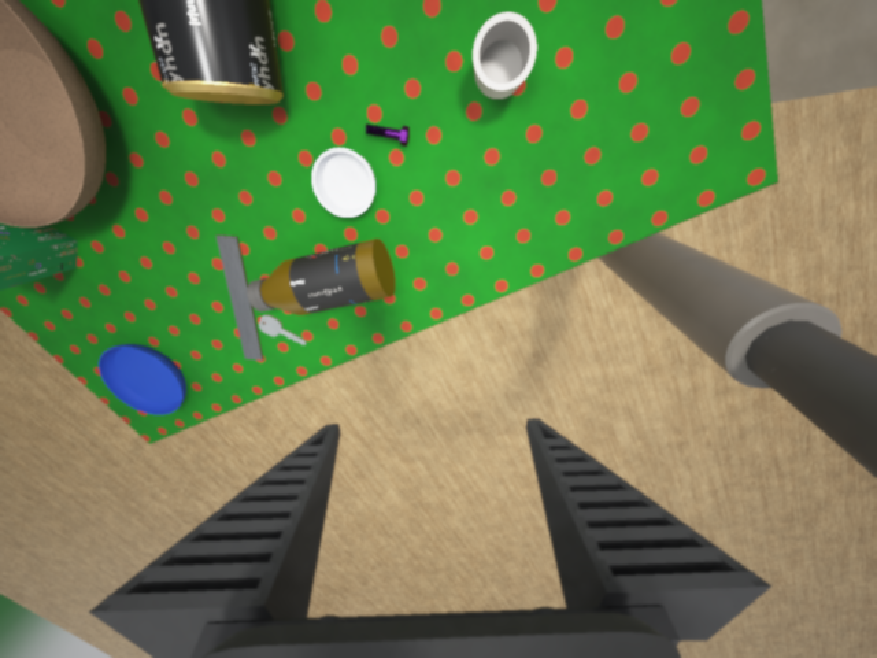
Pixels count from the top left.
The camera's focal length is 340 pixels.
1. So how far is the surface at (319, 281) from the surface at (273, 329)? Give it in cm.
12.2 cm
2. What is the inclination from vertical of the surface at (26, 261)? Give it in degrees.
0 deg
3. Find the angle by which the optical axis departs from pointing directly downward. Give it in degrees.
28 deg
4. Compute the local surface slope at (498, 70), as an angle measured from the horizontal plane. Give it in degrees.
0 deg
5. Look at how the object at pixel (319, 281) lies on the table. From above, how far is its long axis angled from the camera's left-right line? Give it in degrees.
14 deg
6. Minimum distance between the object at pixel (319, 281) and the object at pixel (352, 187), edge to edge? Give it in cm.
2.2 cm
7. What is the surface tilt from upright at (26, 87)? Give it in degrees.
90 deg
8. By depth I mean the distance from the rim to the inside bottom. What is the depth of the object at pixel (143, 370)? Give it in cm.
1.3 cm
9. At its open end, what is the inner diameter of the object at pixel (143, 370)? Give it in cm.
9.7 cm
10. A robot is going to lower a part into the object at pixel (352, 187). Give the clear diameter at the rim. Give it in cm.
4.8 cm
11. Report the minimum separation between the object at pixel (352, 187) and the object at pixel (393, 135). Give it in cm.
1.6 cm
